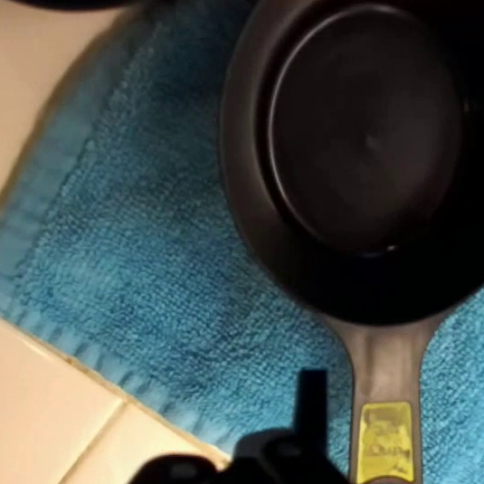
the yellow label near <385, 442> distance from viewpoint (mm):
178
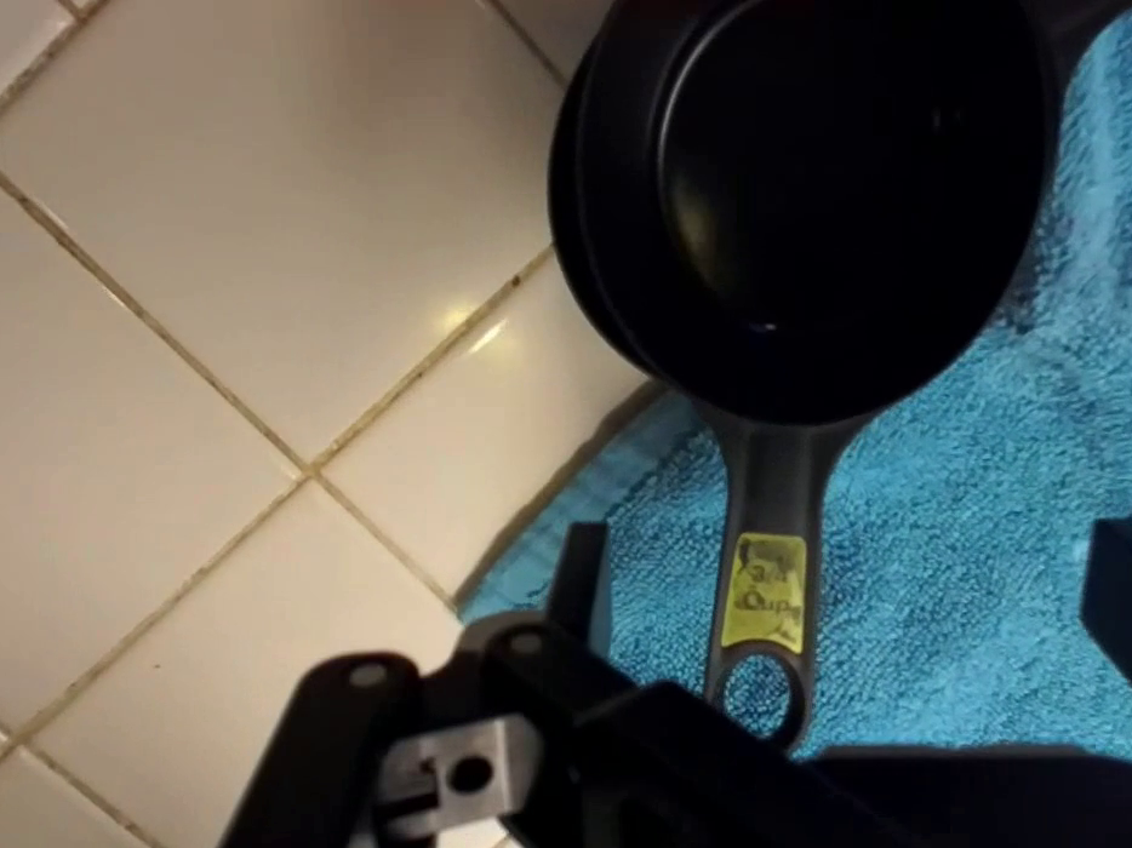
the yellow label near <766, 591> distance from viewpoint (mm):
195
